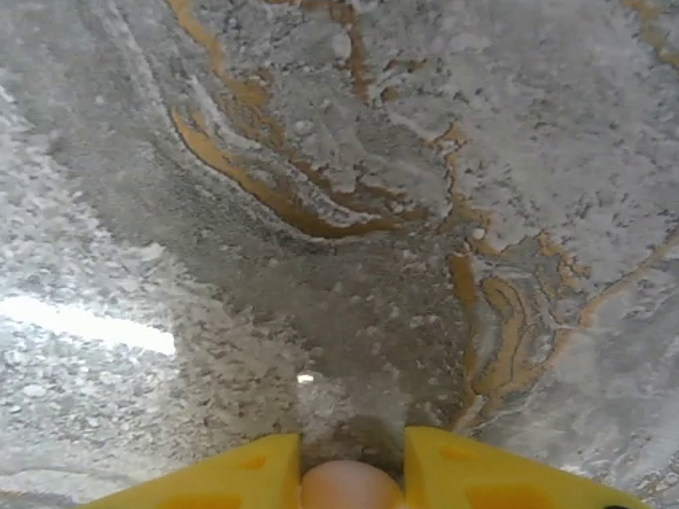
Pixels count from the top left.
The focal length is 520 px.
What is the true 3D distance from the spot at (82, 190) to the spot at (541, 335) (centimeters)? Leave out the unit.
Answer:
7.4
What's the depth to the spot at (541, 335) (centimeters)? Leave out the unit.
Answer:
8.5
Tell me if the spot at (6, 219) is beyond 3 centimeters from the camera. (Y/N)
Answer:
Y
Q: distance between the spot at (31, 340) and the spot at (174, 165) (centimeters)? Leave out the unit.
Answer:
3.8
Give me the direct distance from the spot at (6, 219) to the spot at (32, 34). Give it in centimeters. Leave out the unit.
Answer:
2.6
